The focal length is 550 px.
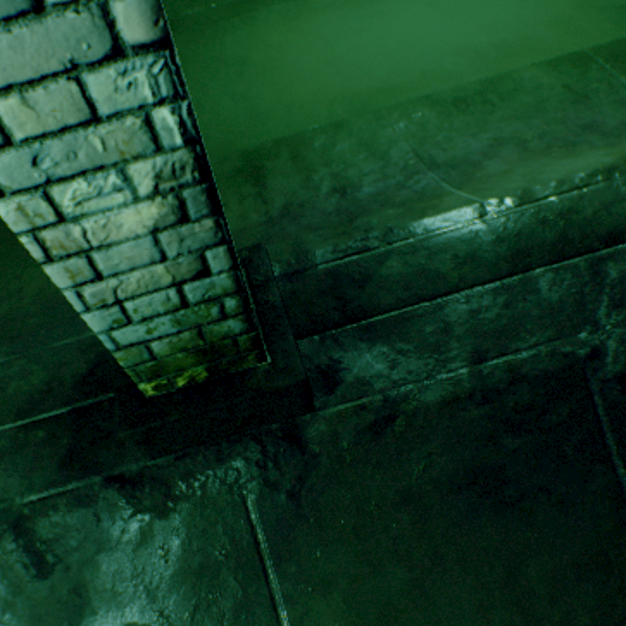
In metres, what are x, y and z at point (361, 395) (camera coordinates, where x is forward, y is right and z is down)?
(1.94, 0.17, 0.30)

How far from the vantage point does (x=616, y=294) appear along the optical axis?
209 centimetres

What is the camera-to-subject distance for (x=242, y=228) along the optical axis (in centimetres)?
288

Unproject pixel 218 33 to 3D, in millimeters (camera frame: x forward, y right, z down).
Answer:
(4415, -718, -2034)

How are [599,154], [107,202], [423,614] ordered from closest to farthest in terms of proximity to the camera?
[107,202]
[423,614]
[599,154]

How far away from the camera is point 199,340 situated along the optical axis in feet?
5.25

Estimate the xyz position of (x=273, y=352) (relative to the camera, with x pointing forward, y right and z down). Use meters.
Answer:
(1.80, -0.13, 0.14)

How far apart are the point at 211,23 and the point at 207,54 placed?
0.38 m

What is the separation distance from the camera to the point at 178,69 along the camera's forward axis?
1010mm

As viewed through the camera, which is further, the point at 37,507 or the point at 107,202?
the point at 37,507

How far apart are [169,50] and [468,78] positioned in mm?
3187

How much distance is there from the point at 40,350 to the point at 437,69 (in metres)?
3.03

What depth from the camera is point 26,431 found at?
1.98 meters

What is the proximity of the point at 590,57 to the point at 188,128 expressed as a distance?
3239mm

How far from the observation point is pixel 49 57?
0.93m

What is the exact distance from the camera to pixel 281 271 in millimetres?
2319

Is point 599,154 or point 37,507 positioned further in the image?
point 599,154

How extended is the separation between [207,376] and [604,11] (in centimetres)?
384

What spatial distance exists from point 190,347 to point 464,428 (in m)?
0.97

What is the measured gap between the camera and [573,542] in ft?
5.96

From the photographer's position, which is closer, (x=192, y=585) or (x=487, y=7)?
(x=192, y=585)

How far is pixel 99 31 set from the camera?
3.05 ft

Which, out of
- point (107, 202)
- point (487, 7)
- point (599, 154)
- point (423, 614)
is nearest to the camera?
point (107, 202)
